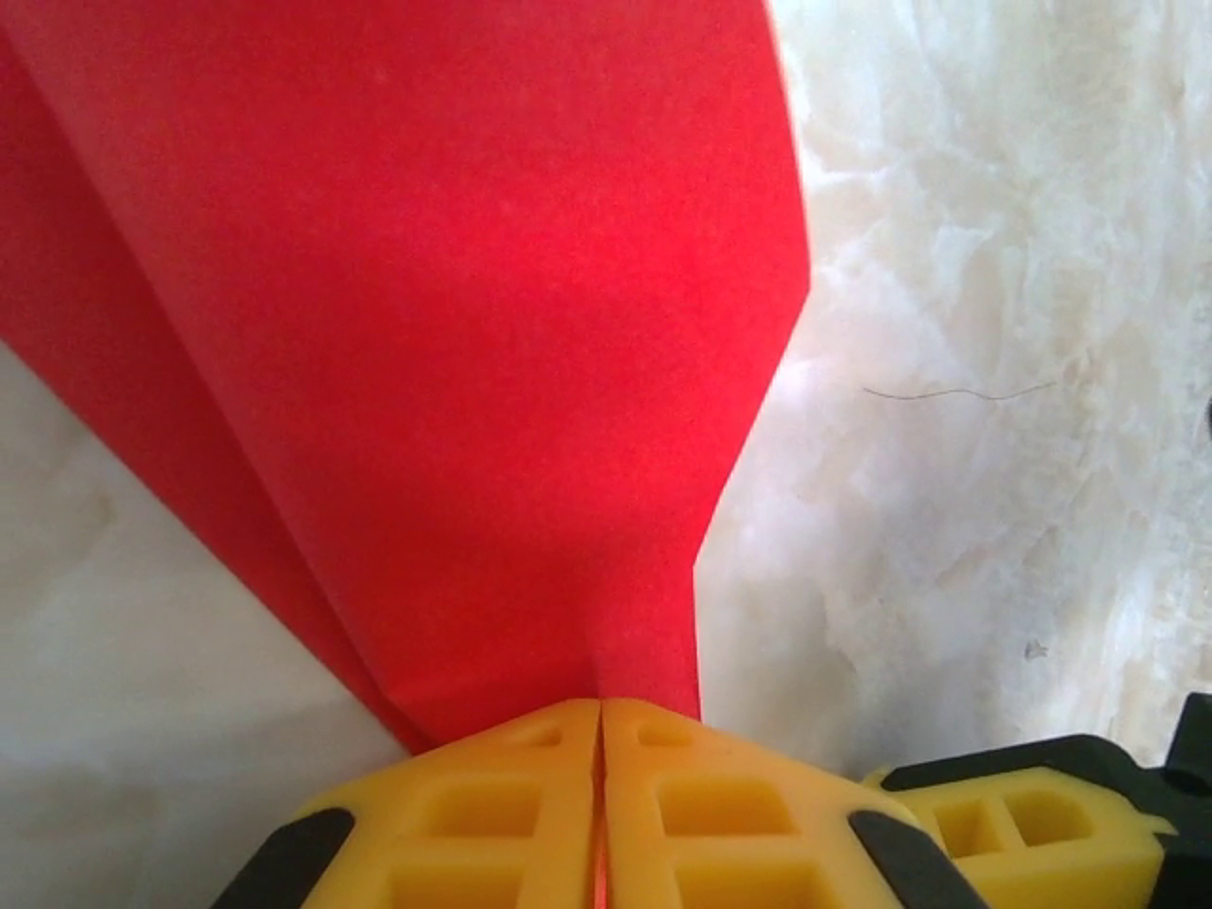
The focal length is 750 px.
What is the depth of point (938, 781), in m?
0.112
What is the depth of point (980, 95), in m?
0.137
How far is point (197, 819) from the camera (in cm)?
6.8
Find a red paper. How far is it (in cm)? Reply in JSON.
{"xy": [423, 288], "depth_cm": 7.2}
